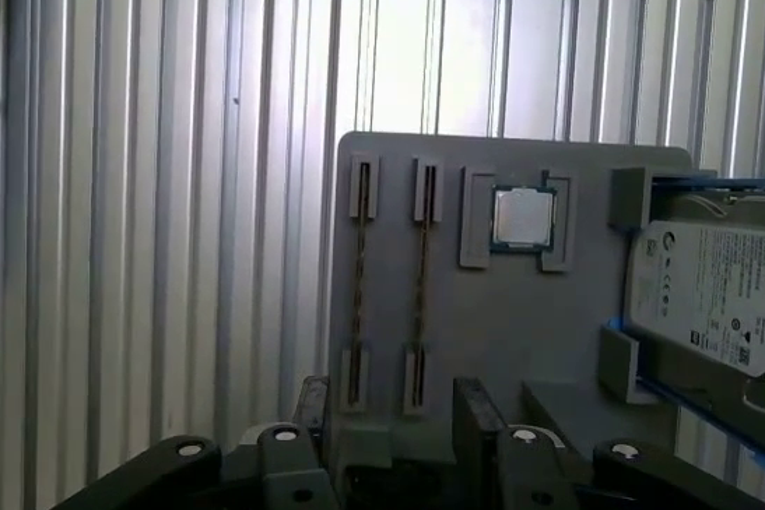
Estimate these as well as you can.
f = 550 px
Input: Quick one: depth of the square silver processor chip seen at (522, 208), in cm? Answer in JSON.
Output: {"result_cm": 30.9}
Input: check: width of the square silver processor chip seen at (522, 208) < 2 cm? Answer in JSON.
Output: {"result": false}
